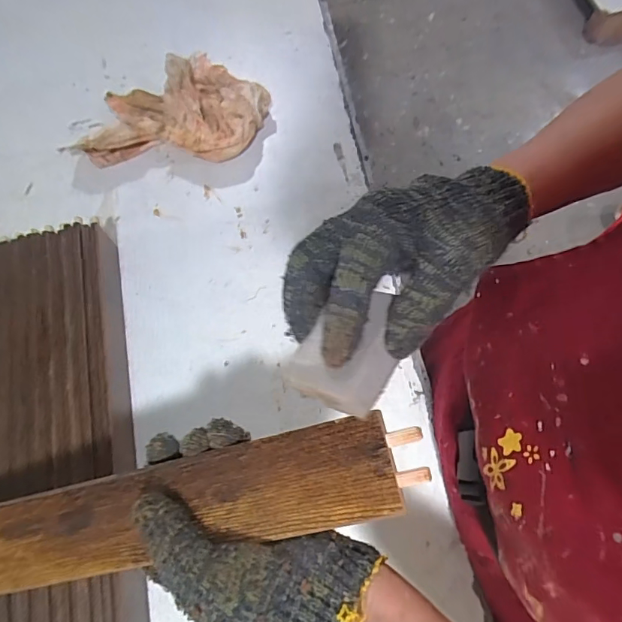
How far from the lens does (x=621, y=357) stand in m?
0.19

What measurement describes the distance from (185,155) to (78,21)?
344mm

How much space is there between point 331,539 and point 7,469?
0.969 ft

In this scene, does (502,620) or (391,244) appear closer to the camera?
(391,244)

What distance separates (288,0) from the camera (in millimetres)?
636

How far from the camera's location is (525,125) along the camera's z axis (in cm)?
166.1

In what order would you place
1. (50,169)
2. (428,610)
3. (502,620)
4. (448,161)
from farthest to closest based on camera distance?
(448,161) → (50,169) → (502,620) → (428,610)

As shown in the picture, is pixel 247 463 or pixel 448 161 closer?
pixel 247 463

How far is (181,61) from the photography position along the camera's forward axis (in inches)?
21.73

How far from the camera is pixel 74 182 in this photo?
54.5 cm

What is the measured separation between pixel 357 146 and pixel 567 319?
1.269ft

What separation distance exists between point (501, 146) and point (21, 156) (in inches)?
60.85

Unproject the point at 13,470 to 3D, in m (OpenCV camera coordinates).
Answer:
(-0.246, 0.132, 0.380)

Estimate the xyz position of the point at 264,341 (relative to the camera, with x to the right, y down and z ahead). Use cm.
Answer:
(-4.7, 3.1, 46.7)

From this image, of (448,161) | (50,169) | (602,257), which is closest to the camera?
(602,257)

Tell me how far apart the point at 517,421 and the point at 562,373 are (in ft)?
0.16

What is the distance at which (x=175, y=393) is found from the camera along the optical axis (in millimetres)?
454

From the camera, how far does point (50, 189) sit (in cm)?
54.2

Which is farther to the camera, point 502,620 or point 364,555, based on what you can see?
point 502,620

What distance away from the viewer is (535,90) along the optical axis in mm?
1652

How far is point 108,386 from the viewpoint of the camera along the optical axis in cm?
40.8

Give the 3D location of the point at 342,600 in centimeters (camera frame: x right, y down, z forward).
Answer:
(1.6, 14.2, 22.6)

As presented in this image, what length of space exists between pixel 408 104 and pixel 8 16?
1.29 m
